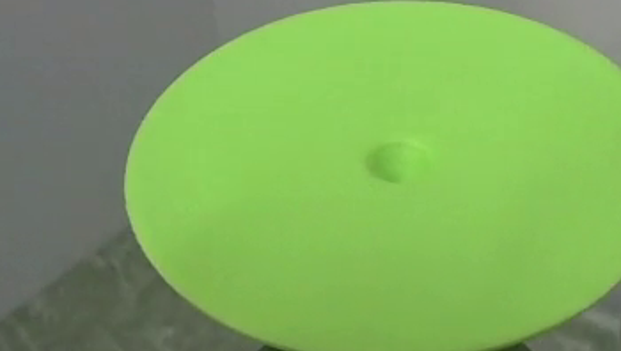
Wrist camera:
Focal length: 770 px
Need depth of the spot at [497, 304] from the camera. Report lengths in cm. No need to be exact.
The z-distance from the camera to the spot at [497, 304] is 9 cm.

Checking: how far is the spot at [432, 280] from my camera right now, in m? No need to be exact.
The camera sees the spot at [432, 280] at a depth of 0.09 m.

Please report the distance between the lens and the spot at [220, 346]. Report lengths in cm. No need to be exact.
The range from the camera to the spot at [220, 346] is 72 cm.

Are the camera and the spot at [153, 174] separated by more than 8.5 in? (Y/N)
N.

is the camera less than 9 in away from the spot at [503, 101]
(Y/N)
Y.

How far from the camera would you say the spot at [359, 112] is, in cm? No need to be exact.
The z-distance from the camera to the spot at [359, 112] is 11 cm.

